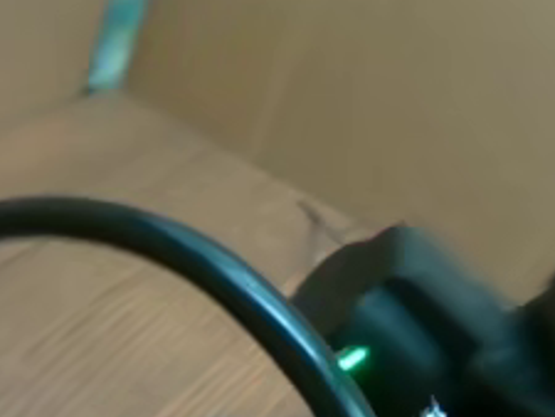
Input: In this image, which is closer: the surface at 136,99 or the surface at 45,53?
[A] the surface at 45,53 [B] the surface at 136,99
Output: [A]
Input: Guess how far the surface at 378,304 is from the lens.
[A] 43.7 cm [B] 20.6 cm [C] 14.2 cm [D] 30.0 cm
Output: [D]
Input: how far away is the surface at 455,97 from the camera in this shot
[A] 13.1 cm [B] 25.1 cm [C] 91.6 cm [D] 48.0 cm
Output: [C]
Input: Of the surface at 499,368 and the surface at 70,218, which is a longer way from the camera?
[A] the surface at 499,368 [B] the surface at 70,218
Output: [A]
